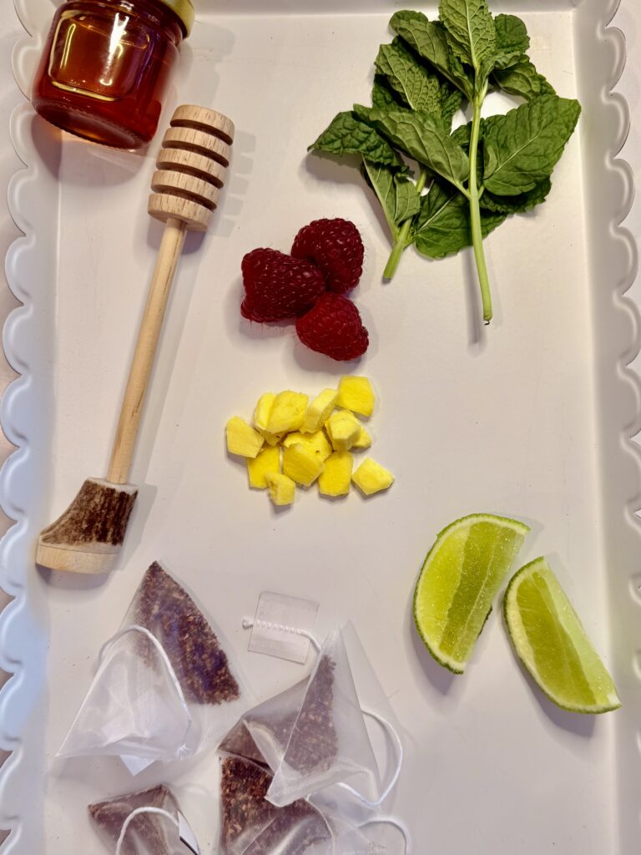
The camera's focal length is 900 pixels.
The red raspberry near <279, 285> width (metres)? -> 0.022 m
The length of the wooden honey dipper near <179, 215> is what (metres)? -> 0.152 m
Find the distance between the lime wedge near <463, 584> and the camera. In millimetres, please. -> 287 mm
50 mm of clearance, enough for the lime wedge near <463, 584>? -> yep
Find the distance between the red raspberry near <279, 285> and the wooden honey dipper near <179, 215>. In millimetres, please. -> 40 mm
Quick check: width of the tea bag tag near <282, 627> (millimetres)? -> 20 mm
